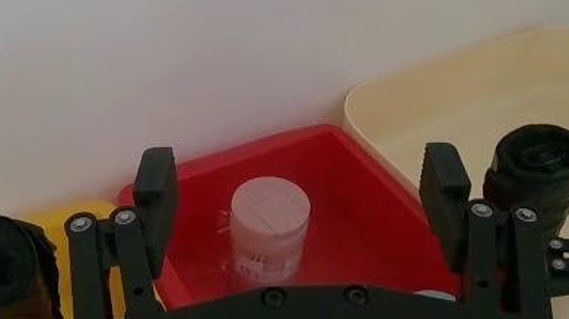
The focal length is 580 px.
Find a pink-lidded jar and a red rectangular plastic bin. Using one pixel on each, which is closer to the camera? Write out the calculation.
Pink-lidded jar: at (270, 214), depth: about 36.7 cm
Red rectangular plastic bin: at (369, 236), depth: about 44.8 cm
Comparison: 36.7 < 44.8
Closer to the camera: pink-lidded jar
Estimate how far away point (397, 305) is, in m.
0.111
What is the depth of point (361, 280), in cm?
43.9
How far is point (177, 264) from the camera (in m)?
0.421
